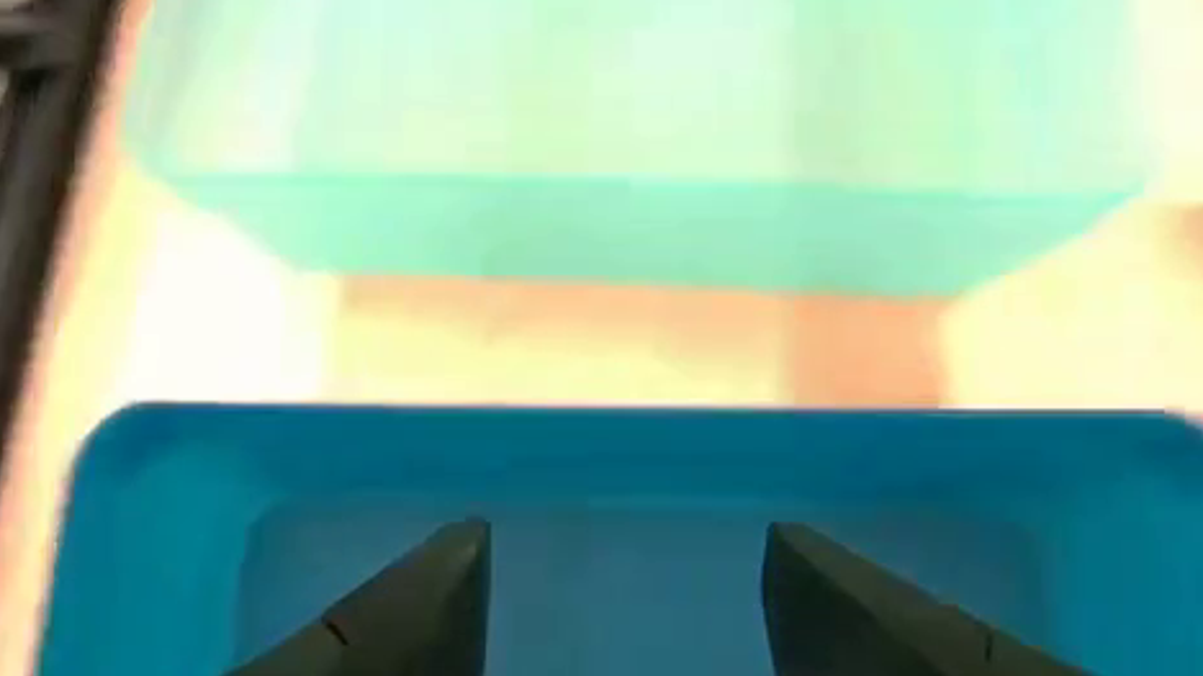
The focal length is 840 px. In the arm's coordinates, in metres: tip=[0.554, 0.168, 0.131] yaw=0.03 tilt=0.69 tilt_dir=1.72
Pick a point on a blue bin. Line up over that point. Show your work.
Blue bin: at (1070, 520)
Where the gripper would land: (639, 639)
Offset right in the image ≈ 0.115 m
Offset up in the image ≈ 0.027 m
Image right, in the arm's axes = (cos(yaw), sin(yaw)) = (cos(0.03), sin(0.03)) = (1.000, 0.030)
Image up, in the arm's axes = (-sin(yaw), cos(yaw)) = (-0.030, 1.000)
Move = offset right * image right + offset up * image up = 0.115 * (1.000, 0.030) + 0.027 * (-0.030, 1.000) = (0.114, 0.030) m
Goal = tip + move = (0.554, 0.168) + (0.114, 0.030) = (0.668, 0.198) m
Distance to move = sqrt(0.114^2 + 0.030^2) = 0.118 m
Already lined up (within 0.02 m)? 0.118 >= 0.02, so no
